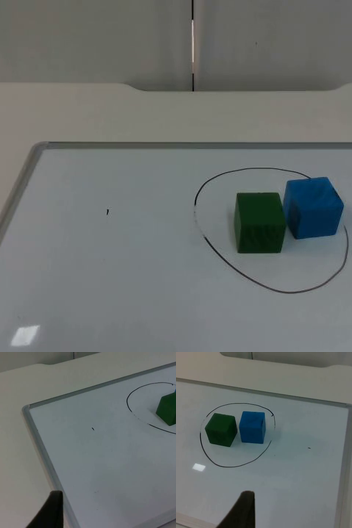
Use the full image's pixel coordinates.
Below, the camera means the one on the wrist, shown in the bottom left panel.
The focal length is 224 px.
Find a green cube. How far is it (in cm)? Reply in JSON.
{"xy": [171, 408], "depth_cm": 49.0}
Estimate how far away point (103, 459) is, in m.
0.464
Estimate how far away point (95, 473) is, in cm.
44.4
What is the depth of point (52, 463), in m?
0.465
